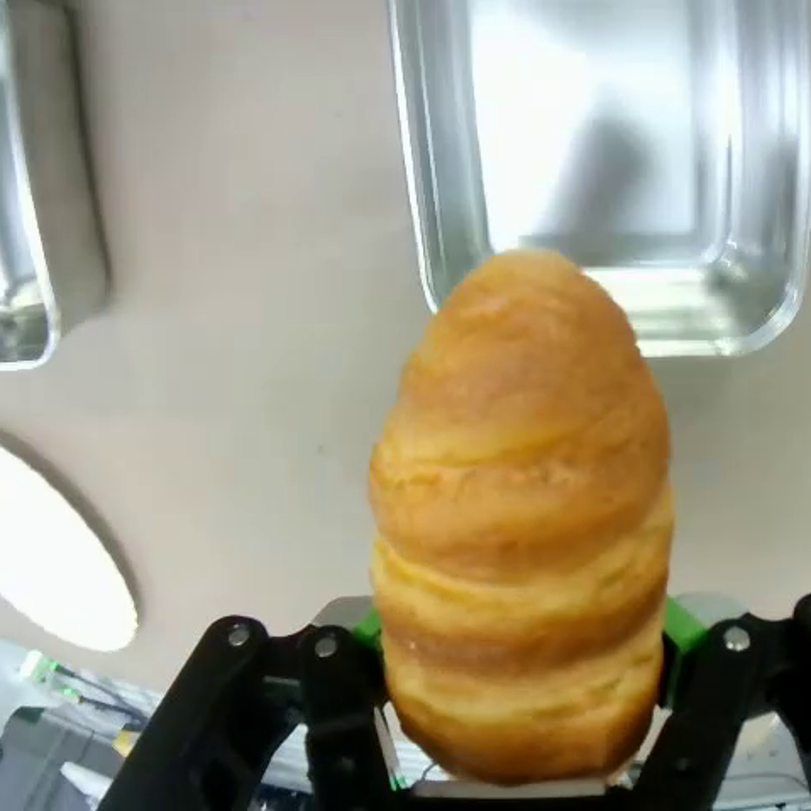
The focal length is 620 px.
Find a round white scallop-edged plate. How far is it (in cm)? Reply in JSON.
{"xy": [27, 540], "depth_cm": 38.0}
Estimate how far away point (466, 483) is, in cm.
8.9
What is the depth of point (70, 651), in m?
0.453
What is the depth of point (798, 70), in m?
0.172
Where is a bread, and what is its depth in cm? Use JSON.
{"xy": [522, 498], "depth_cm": 8.7}
